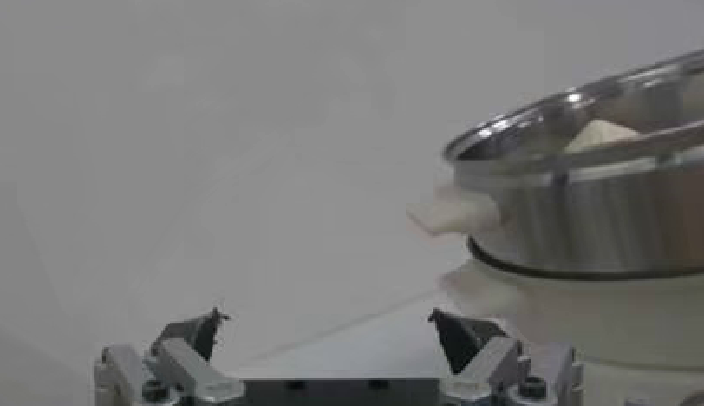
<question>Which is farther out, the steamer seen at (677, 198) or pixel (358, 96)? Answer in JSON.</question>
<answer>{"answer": "pixel (358, 96)"}</answer>
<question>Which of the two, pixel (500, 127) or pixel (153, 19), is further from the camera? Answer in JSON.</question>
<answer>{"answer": "pixel (153, 19)"}</answer>
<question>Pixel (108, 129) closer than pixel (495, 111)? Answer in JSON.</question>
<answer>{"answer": true}</answer>
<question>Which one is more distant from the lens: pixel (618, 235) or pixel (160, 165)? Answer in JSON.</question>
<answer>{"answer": "pixel (160, 165)"}</answer>
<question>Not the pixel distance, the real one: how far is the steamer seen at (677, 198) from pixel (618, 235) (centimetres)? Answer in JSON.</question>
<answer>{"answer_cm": 3.0}</answer>
